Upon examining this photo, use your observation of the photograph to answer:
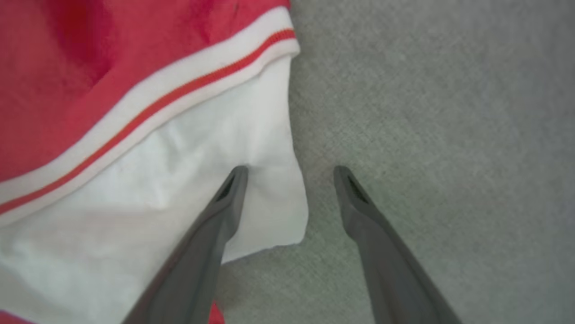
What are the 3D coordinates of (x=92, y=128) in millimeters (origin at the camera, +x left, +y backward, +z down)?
(81, -88, -13)

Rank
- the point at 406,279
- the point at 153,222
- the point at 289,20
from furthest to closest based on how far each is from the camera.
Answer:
the point at 153,222 → the point at 289,20 → the point at 406,279

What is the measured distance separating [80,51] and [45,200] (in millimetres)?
70

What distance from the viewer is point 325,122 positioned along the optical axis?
0.303ft

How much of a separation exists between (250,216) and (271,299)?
0.169 feet

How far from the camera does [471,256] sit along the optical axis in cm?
11.5

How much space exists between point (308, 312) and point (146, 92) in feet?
0.44

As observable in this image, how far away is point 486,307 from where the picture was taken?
127mm

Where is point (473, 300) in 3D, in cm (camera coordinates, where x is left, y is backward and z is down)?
(-11.2, -12.5, 8.5)

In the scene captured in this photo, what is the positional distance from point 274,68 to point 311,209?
6.3 centimetres

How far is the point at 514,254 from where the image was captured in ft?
0.39

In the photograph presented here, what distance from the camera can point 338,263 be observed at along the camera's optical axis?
0.11 metres

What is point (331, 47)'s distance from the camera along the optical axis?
85mm

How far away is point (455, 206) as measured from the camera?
0.11 metres

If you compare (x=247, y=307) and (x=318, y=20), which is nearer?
(x=318, y=20)

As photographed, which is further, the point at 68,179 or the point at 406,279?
the point at 68,179

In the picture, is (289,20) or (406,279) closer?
(406,279)

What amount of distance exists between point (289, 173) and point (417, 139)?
0.194 ft

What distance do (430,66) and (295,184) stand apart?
0.248 feet

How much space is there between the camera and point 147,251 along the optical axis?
10.2 cm

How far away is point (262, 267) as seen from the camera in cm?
11.0

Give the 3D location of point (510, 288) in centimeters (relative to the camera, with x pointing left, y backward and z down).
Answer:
(-13.7, -12.5, 8.0)

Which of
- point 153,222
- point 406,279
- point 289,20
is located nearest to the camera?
point 406,279
